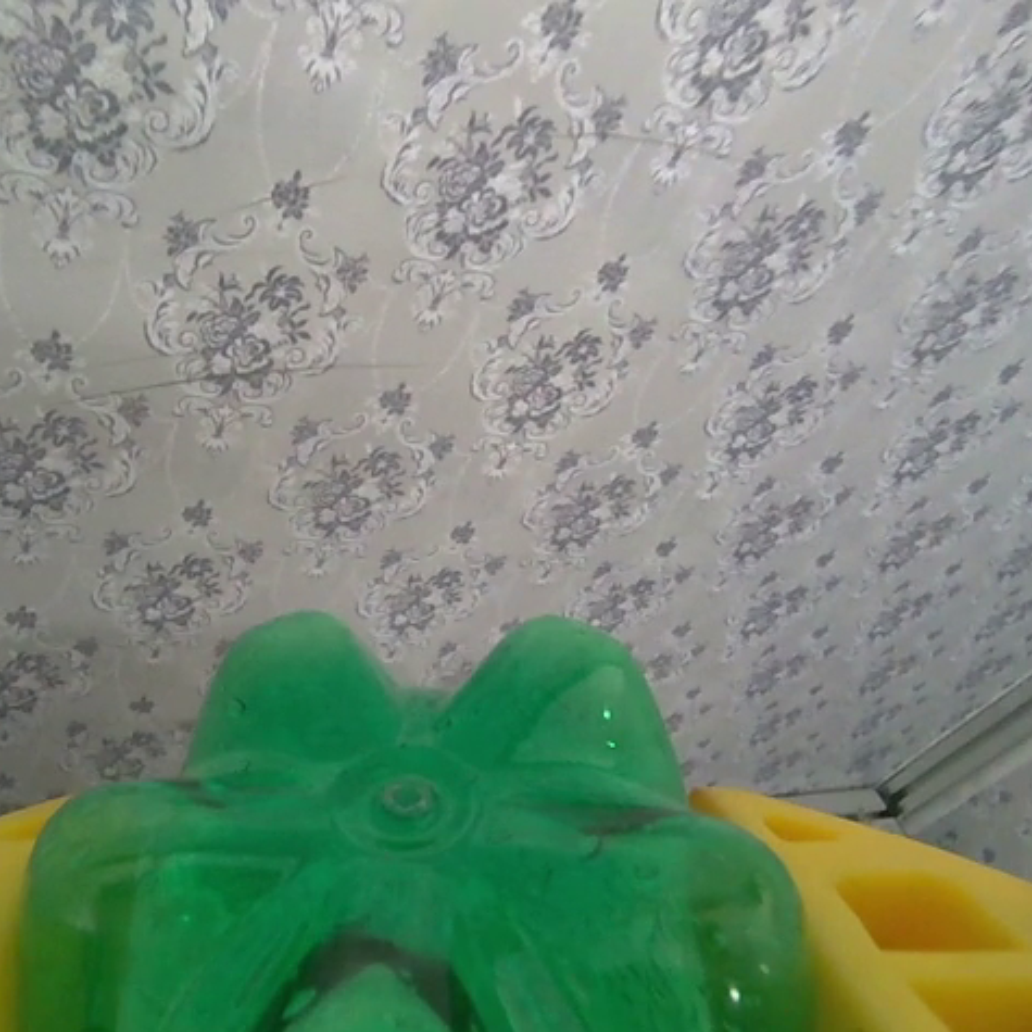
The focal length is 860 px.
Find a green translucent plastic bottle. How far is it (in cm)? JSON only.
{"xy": [376, 859], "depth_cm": 6.3}
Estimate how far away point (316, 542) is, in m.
0.354
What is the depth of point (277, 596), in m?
0.372
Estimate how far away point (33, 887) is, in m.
0.069
